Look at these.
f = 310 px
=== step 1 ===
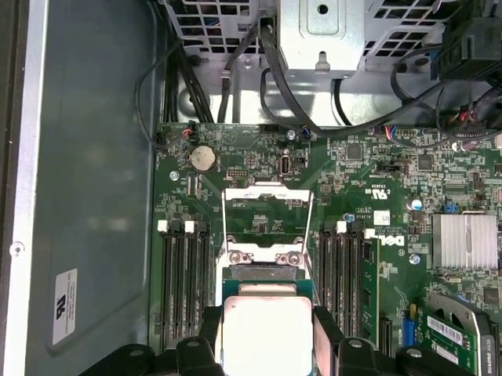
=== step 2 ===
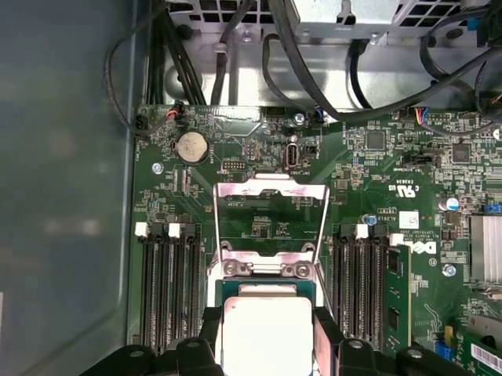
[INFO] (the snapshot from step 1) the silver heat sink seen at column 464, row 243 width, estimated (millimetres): 46
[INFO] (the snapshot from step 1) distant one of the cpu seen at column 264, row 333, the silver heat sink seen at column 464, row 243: silver heat sink
